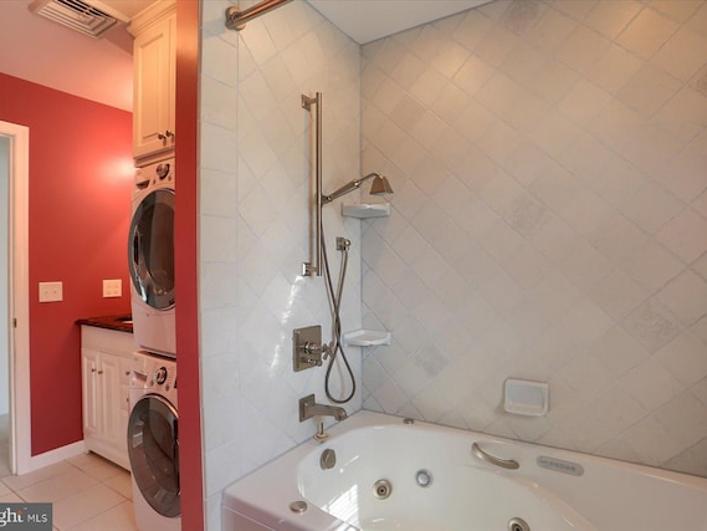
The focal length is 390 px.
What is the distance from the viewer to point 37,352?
103 inches

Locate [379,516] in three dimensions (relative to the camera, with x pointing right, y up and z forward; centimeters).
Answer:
(12, -111, 171)

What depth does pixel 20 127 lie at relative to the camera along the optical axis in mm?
2546

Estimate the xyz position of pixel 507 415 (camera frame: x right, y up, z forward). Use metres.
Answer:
(0.69, -0.68, 1.72)

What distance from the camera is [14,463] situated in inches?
98.1

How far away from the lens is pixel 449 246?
1.85m

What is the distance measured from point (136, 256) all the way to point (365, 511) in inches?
63.8

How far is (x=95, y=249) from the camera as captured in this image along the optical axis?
9.58ft

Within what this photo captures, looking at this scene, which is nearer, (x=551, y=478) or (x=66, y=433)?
(x=551, y=478)

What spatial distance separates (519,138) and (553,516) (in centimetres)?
153

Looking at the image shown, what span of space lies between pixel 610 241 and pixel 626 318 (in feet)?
1.01

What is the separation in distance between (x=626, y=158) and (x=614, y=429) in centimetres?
107

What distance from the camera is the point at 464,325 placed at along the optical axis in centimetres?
182

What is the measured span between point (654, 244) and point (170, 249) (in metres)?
2.03

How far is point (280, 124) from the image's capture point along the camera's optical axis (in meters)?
1.63

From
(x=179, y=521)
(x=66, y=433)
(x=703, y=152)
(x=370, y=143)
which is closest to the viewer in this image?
(x=703, y=152)

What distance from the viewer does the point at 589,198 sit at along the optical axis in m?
1.54

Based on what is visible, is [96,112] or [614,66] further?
[96,112]

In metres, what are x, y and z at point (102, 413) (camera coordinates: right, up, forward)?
(-1.65, -0.97, 2.60)

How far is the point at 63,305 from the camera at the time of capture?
2.74 metres

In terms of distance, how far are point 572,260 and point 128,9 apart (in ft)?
7.86

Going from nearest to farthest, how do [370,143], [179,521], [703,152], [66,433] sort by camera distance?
[703,152] < [179,521] < [370,143] < [66,433]

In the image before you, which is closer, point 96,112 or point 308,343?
point 308,343
